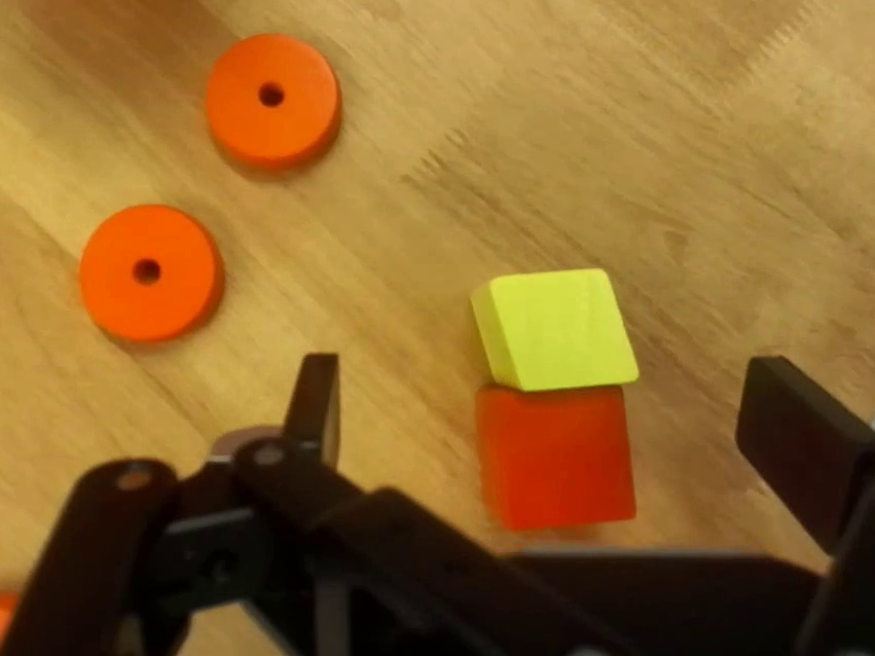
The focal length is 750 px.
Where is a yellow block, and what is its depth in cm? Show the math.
Location: (552, 331)
Endpoints: (550, 273), (559, 387)
Size in the image = √((559 − 550)² + (387 − 273)²) = 114 px
True size ≈ 2.7 cm
Depth = focal length × true size / size in the image = 750 × 2.7 / 114 = 17.8 cm
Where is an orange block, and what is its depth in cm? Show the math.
Location: (552, 434)
Endpoints: (550, 391), (561, 527)
Size in the image = √((561 − 550)² + (527 − 391)²) = 136 px
True size ≈ 3.2 cm
Depth = focal length × true size / size in the image = 750 × 3.2 / 136 = 17.6 cm
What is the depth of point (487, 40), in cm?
21.9
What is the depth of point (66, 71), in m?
0.212
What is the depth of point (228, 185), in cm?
21.2
